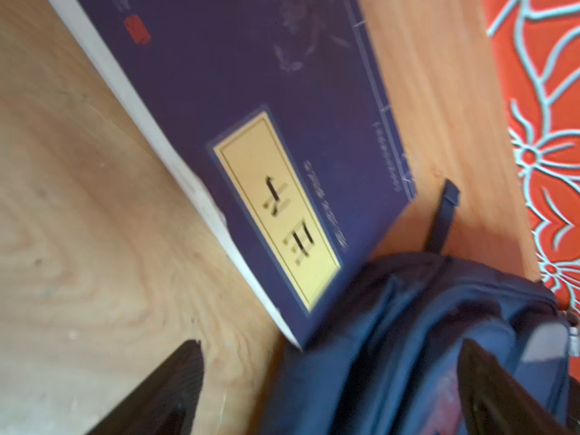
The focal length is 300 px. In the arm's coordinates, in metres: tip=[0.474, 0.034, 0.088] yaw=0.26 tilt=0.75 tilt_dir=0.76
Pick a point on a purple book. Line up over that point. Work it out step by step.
Purple book: at (241, 92)
Spot straight below the gripper: (247, 290)
Offset right in the picture ≈ -0.001 m
Offset up in the picture ≈ 0.083 m
Picture right, in the arm's axes = (cos(yaw), sin(yaw)) = (cos(0.26), sin(0.26)) = (0.966, 0.257)
Picture up, in the arm's axes = (-sin(yaw), cos(yaw)) = (-0.257, 0.966)
Move = offset right · picture right + offset up · picture up = -0.001 · (0.966, 0.257) + 0.083 · (-0.257, 0.966) = (-0.022, 0.080) m
Goal = tip + move = (0.474, 0.034) + (-0.022, 0.080) = (0.452, 0.114) m
Length of the move = √((-0.022)² + 0.080²) = 0.083 m
Lined up before the move (within 0.02 m)? 0.083 ≥ 0.02, so no
